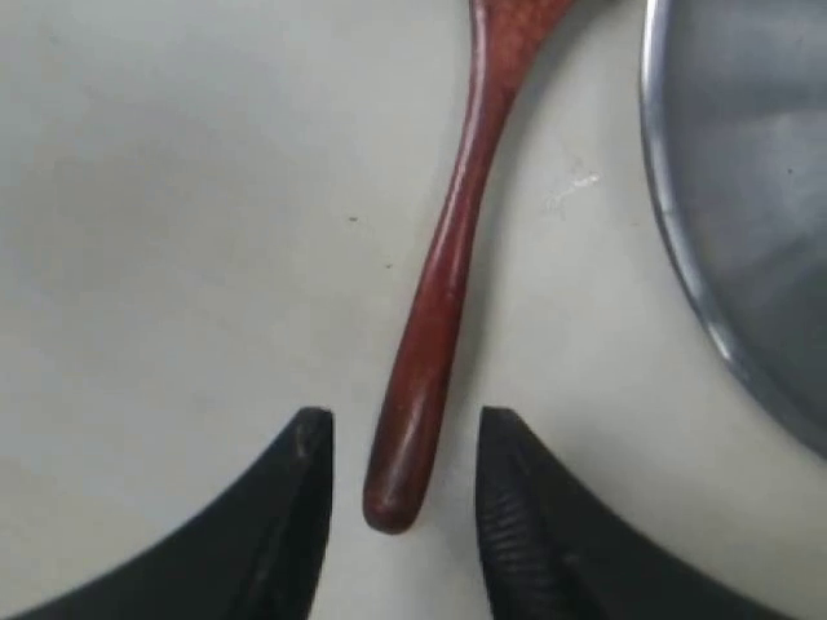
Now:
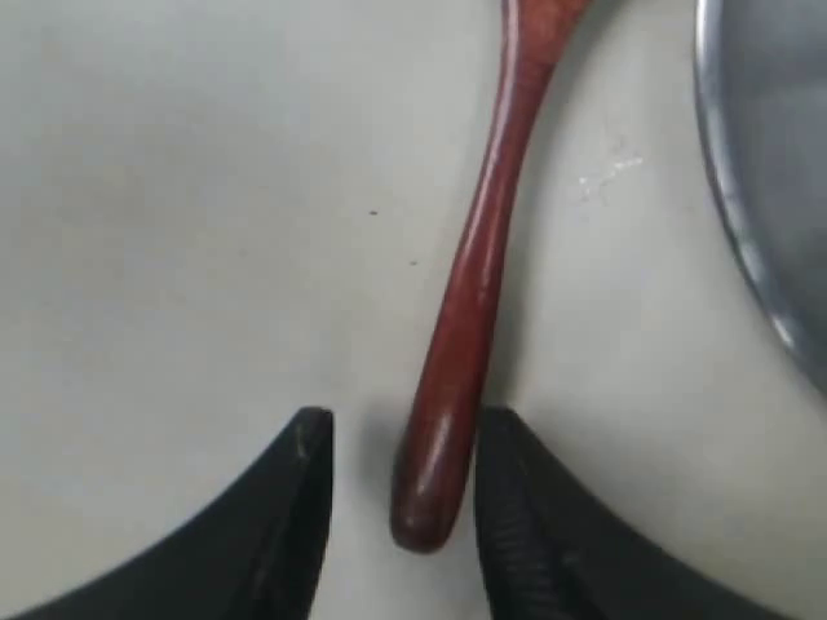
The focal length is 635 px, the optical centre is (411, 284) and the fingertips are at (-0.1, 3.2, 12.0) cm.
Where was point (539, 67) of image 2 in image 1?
[503, 92]
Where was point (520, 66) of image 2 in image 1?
[487, 90]
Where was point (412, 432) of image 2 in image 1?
[385, 422]
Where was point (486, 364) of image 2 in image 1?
[452, 360]
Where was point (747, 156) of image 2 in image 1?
[685, 178]
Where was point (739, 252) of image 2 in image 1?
[677, 264]
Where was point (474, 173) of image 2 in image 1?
[444, 185]
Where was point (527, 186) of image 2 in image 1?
[493, 200]
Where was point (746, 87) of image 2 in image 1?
[686, 116]
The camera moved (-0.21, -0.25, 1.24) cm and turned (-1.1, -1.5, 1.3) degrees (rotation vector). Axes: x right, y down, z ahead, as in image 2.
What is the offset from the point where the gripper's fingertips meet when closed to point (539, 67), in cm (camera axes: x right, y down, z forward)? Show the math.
Match in image 1: (503, 92)
Lens distortion: small
Corrected for the turn = (503, 92) rotated by (1.1, 1.5, -1.3) degrees = (516, 76)
Shift in x = 516 − 539 = -23 px
Pixels from centre = 516 − 411 = 105 px
Depth = (focal length × move right − pixels from centre × move ahead) / shift = (635 × (-0.21) − 105 × 1.24) / (-23) = (-133.35 − 130.2) / (-23) = -263.55 / (-23) = 11.5 cm
Right of the camera = (x − centre x) × depth / focal length = (539 − 411) × 11.5 / 635 = 2.3 cm
Down from the camera = (y − centre y) × depth / focal length = (67 − 284) × 11.5 / 635 = -3.9 cm
From the fingertips = (right, down, depth) − fingertips = (2.3, -3.9, 11.5) − (-0.1, 3.2, 12.0) = (2.4, -7.1, -0.5) cm
Between the fingers? no
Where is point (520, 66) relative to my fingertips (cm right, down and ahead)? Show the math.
Match in image 1: (487, 90)
Lens distortion: small
Corrected for the turn = (487, 90) rotated by (1.1, 1.5, -1.3) degrees = (500, 74)
Shift in x = 500 − 520 = -20 px
Pixels from centre = 500 − 411 = 89 px
Depth = (focal length × move right − pixels from centre × move ahead) / shift = (635 × (-0.21) − 89 × 1.24) / (-20) = (-133.35 − 110.36) / (-20) = -243.71 / (-20) = 12.2 cm
Right of the camera = (x − centre x) × depth / focal length = (520 − 411) × 12.2 / 635 = 2.1 cm
Down from the camera = (y − centre y) × depth / focal length = (66 − 284) × 12.2 / 635 = -4.2 cm
From the fingertips = (right, down, depth) − fingertips = (2.1, -4.2, 12.2) − (-0.1, 3.2, 12.0) = (2.2, -7.4, 0.2) cm
Between the fingers? no
